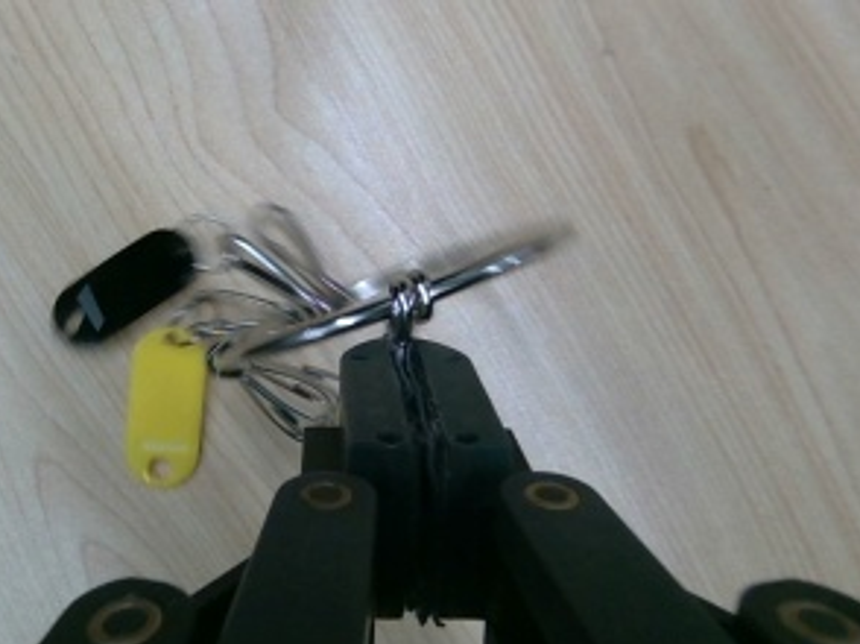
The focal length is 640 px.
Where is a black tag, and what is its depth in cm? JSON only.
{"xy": [121, 288], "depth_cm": 18.8}
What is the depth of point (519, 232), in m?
0.193
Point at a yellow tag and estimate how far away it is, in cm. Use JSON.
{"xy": [165, 405], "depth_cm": 18.5}
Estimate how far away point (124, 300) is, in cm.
18.8
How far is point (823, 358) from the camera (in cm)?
19.4
